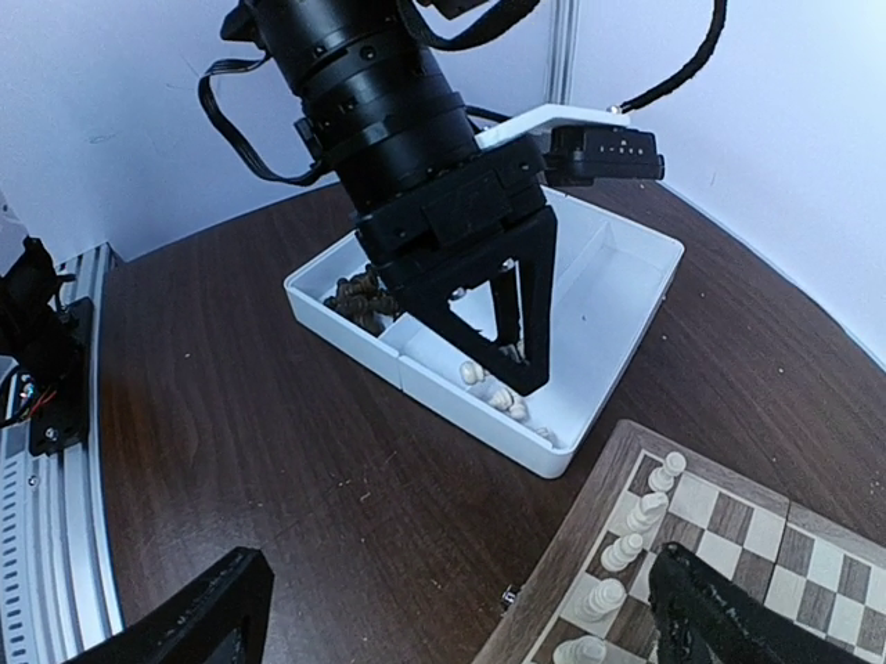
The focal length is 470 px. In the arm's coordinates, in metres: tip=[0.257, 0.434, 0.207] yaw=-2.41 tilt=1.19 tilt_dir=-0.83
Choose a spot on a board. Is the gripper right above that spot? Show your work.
Board: pixel (820, 574)
Spot straight below the gripper: (461, 654)
Error right in the picture ≈ 0.240 m
Error up in the picture ≈ 0.007 m
Picture right, in the arm's axes = (cos(yaw), sin(yaw)) = (cos(-2.41), sin(-2.41)) = (-0.744, -0.668)
Picture up, in the arm's axes = (-sin(yaw), cos(yaw)) = (0.668, -0.744)
Move = error right · picture right + error up · picture up = 0.240 · (-0.744, -0.668) + 0.007 · (0.668, -0.744) = (-0.174, -0.166) m
New position = tip + move = (0.257, 0.434) + (-0.174, -0.166) = (0.083, 0.268) m
Length of the move = √((-0.174)² + (-0.166)²) = 0.240 m
Lined up (within 0.02 m)? 0.240 ≥ 0.02, so no
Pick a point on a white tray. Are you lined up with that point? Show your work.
White tray: pixel (616, 266)
Spot straight below the gripper: (461, 654)
Error right in the picture ≈ 0.162 m
Error up in the picture ≈ 0.334 m
Picture right, in the arm's axes = (cos(yaw), sin(yaw)) = (cos(-2.41), sin(-2.41)) = (-0.744, -0.668)
Picture up, in the arm's axes = (-sin(yaw), cos(yaw)) = (0.668, -0.744)
Move = error right · picture right + error up · picture up = 0.162 · (-0.744, -0.668) + 0.334 · (0.668, -0.744) = (0.103, -0.357) m
New position = tip + move = (0.257, 0.434) + (0.103, -0.357) = (0.360, 0.077) m
Length of the move = √(0.103² + (-0.357)²) = 0.372 m
Lined up (within 0.02 m)? 0.372 ≥ 0.02, so no
